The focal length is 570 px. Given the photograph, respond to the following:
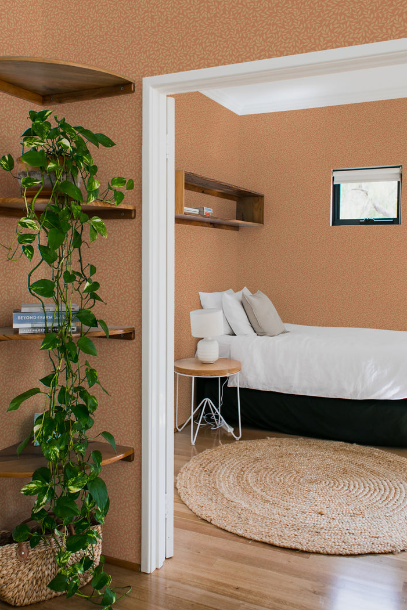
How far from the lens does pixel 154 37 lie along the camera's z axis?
7.50 ft

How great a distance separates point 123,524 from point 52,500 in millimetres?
337

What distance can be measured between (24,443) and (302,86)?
430 centimetres

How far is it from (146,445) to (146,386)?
248mm

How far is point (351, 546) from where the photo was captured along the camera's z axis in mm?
2658

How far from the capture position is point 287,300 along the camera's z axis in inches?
234

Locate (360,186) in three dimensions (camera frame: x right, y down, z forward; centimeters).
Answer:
(154, -117, 563)

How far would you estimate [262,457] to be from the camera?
3.77 metres

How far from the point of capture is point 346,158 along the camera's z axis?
5.63m

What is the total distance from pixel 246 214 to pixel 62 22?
11.9 ft

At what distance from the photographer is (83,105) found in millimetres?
2452

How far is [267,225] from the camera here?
5.98m

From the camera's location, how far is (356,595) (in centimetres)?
230

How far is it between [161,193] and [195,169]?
8.32 ft

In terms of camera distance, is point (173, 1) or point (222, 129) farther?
point (222, 129)

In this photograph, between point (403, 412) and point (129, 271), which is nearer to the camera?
point (129, 271)

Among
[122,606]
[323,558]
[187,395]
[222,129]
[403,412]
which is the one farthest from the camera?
[222,129]

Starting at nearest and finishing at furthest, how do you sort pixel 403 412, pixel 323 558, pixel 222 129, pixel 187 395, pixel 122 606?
pixel 122 606, pixel 323 558, pixel 403 412, pixel 187 395, pixel 222 129

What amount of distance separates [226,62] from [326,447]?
2.75 meters

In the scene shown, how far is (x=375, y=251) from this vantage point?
5547mm

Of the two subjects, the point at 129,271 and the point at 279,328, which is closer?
the point at 129,271

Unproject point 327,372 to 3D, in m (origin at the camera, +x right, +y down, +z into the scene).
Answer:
(0.88, 0.48, 4.08)

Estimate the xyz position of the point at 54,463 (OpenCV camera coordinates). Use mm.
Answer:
(-560, 597, 2151)
